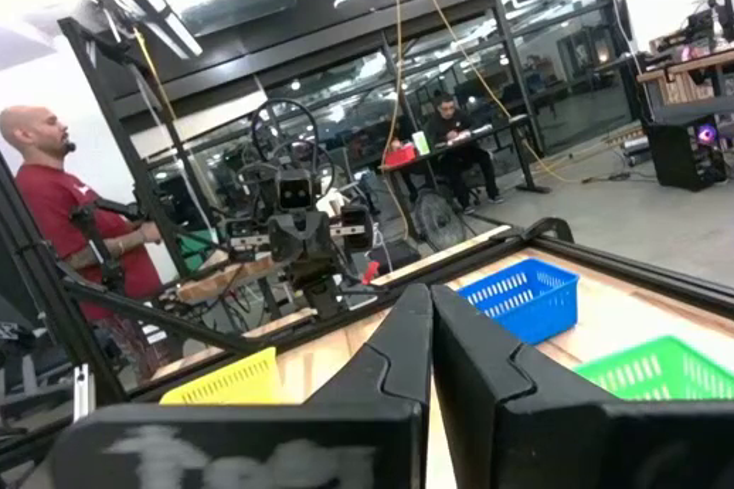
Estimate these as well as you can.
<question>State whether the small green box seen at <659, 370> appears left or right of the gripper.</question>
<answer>Confirmed: right.</answer>
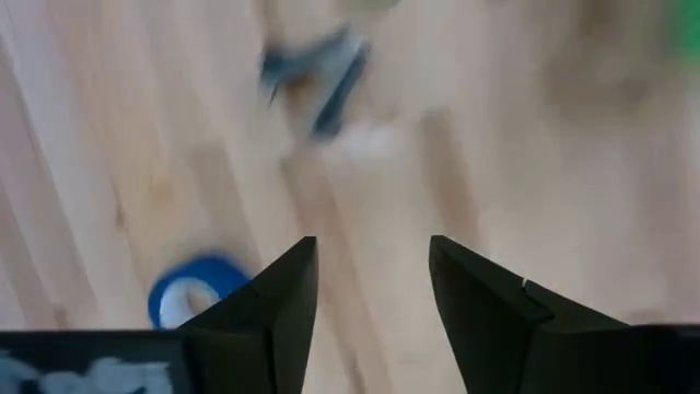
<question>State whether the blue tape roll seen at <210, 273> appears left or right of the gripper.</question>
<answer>Confirmed: left.</answer>
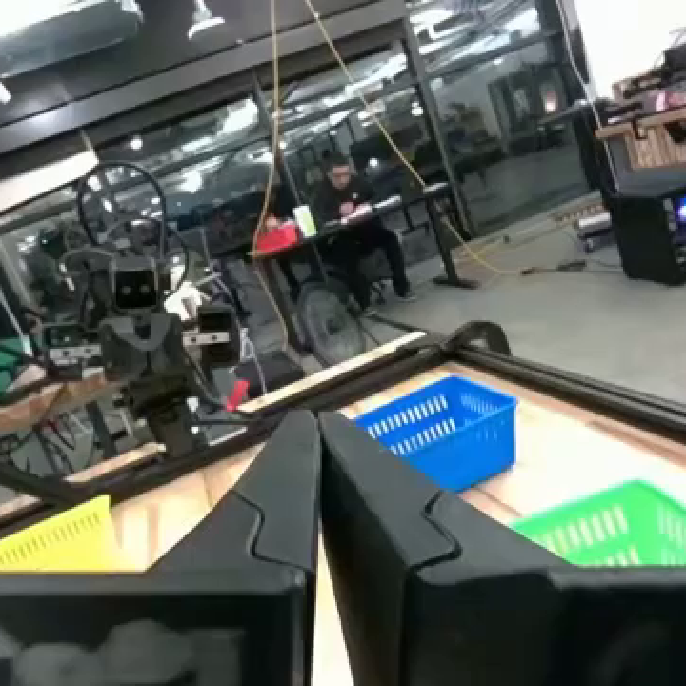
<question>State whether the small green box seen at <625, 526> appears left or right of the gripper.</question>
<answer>Confirmed: right.</answer>
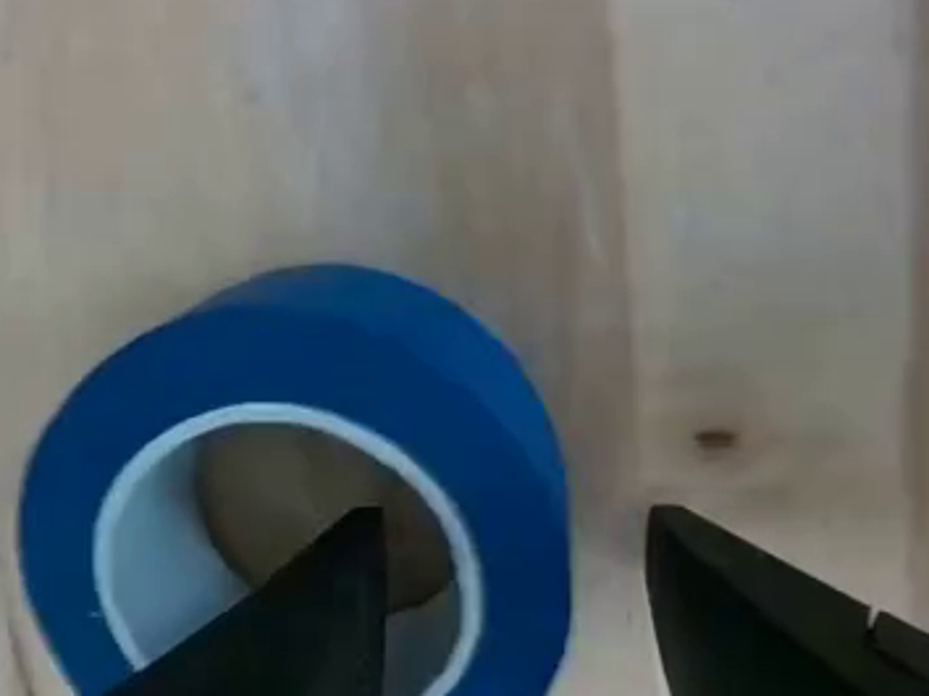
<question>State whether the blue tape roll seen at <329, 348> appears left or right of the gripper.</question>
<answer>Confirmed: left.</answer>
